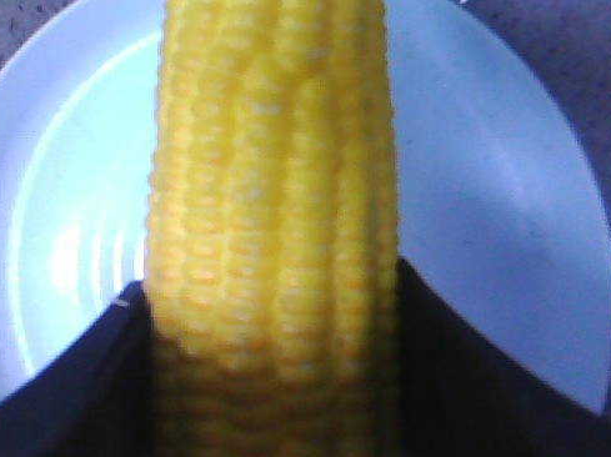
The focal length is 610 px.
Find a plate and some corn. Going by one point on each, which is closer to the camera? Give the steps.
Plate: pixel (34, 247), depth ≈ 19.1 cm
Corn: pixel (270, 282), depth ≈ 9.4 cm
Comparison: 9.4 < 19.1
Answer: corn
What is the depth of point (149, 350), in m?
0.101
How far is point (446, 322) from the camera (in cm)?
9.2
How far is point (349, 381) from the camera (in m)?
0.095
